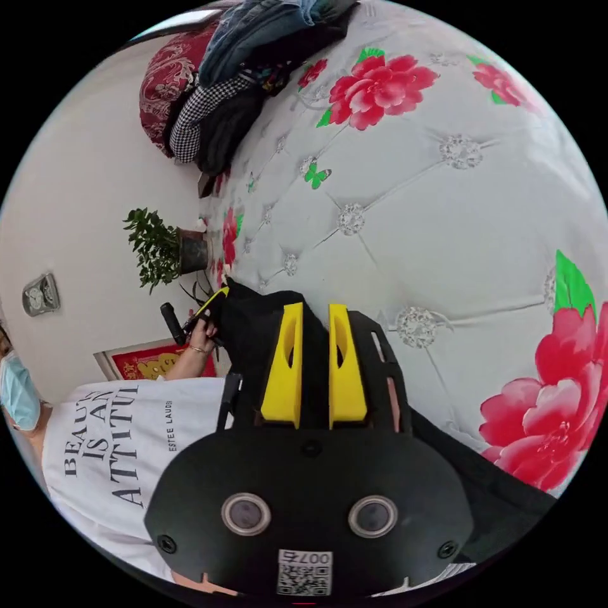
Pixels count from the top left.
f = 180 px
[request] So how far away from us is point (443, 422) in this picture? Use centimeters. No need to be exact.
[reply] 15 cm.
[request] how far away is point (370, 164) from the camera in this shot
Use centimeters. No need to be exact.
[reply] 18 cm.
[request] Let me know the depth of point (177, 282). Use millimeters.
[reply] 1489 mm.
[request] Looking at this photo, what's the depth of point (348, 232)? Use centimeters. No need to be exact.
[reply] 24 cm.
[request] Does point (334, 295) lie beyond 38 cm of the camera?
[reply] No.
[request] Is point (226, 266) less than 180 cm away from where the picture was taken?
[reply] Yes.
